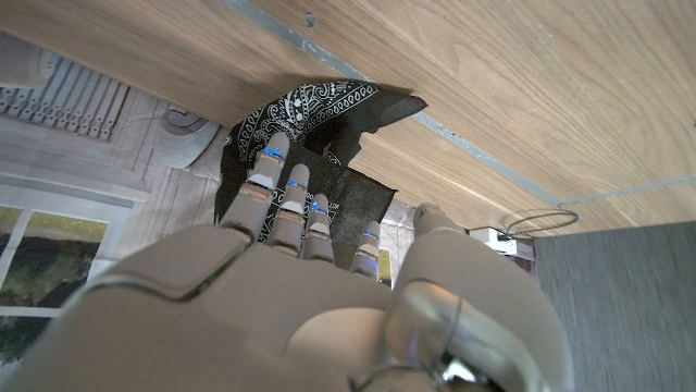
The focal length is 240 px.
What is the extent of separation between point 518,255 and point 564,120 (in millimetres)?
547

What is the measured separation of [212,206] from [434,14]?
44.1 centimetres

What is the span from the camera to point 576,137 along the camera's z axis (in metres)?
0.330

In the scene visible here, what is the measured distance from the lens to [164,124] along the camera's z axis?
44.8 centimetres

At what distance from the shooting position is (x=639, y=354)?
117.5 centimetres

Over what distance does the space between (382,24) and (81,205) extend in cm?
50.1

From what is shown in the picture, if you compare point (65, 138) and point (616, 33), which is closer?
point (616, 33)

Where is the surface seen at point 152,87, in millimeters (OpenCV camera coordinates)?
(-338, -184, 411)

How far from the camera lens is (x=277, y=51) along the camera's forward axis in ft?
0.990

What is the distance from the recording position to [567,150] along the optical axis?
14.00 inches

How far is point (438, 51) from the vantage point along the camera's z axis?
263 millimetres

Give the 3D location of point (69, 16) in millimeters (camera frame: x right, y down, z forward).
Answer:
(-368, -225, 315)

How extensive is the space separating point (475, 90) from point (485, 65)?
0.105 ft

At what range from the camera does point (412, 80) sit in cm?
30.1

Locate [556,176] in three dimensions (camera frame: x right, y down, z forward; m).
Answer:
(0.351, -0.044, 0.416)

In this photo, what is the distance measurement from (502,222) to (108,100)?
859 millimetres

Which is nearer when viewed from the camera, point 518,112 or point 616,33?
point 616,33

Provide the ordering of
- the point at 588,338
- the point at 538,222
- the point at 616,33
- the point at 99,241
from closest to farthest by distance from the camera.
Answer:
the point at 616,33
the point at 99,241
the point at 538,222
the point at 588,338

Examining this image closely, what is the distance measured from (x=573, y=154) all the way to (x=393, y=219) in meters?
0.358

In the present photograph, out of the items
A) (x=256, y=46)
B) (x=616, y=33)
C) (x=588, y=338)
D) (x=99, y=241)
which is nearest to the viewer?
(x=616, y=33)

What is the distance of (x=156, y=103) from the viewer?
0.446 m

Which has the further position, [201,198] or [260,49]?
[201,198]

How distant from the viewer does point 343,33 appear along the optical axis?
26.6cm
